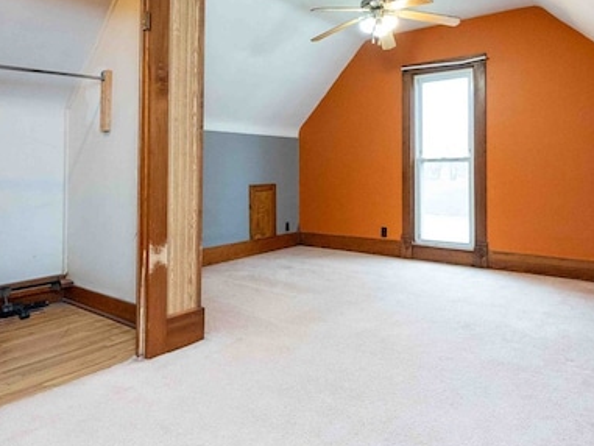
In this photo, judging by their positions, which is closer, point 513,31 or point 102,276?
point 102,276

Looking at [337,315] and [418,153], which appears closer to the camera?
[337,315]

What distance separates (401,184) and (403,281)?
1424 mm

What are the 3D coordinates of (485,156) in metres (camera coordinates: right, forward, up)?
(1.95, 4.17, 0.68)

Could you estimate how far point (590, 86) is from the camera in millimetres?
3475

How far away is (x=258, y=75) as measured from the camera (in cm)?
452

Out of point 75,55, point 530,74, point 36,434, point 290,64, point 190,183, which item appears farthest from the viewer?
point 290,64

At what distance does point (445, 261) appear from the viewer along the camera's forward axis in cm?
453

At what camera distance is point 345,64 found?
17.1ft

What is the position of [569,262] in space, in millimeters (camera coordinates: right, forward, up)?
(2528, 3681, -368)

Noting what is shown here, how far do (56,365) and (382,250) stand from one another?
348cm

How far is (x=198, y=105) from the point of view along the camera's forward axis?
8.28 feet

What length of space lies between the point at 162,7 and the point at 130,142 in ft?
2.85

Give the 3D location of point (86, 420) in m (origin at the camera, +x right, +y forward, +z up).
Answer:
(-0.79, 1.84, -0.75)

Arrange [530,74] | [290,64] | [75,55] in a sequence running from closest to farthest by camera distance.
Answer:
1. [75,55]
2. [530,74]
3. [290,64]

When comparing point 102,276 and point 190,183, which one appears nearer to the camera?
point 190,183

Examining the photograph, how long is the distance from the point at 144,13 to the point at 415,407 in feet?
7.54

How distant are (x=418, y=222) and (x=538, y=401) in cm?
318

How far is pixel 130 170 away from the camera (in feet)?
9.31

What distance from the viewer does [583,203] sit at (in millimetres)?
3577

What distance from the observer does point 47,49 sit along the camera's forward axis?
10.3ft

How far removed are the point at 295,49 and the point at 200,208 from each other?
8.59 ft

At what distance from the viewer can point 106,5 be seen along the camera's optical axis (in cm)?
300
